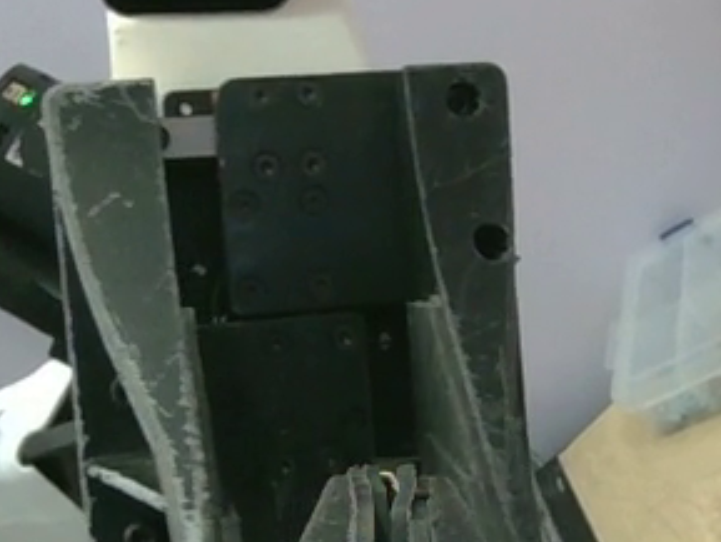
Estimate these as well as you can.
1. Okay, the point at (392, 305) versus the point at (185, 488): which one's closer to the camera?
The point at (185, 488).
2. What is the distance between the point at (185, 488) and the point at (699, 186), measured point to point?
Roughly 24.2 inches.
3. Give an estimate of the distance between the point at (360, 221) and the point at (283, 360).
Estimated: 1.2 inches.
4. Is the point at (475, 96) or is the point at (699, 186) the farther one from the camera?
My answer is the point at (699, 186).
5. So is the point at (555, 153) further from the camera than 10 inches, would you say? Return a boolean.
True
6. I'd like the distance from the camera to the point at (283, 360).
About 8.2 inches.
